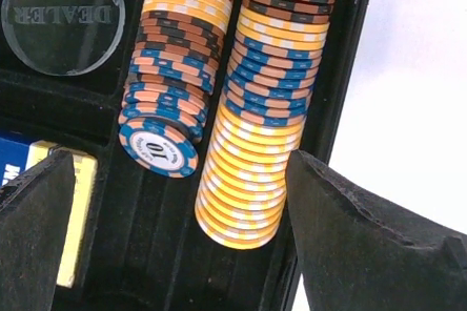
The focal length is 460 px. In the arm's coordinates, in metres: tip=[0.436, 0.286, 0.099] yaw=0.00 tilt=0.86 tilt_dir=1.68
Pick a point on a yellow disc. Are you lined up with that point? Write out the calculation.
Yellow disc: pixel (282, 43)
Where the gripper would land if it went straight down: (198, 138)
Offset right in the picture ≈ 0.036 m
Offset up in the picture ≈ 0.042 m
Picture right, in the arm's axes = (cos(yaw), sin(yaw)) = (cos(0.00), sin(0.00)) = (1.000, 0.000)
Picture up, in the arm's axes = (-sin(yaw), cos(yaw)) = (0.000, 1.000)
Move = offset right * picture right + offset up * picture up = 0.036 * (1.000, 0.000) + 0.042 * (0.000, 1.000) = (0.036, 0.042) m
New position = tip + move = (0.436, 0.286) + (0.036, 0.042) = (0.472, 0.328) m
Distance to move = sqrt(0.036^2 + 0.042^2) = 0.055 m
Lined up (within 0.02 m)? 0.055 >= 0.02, so no
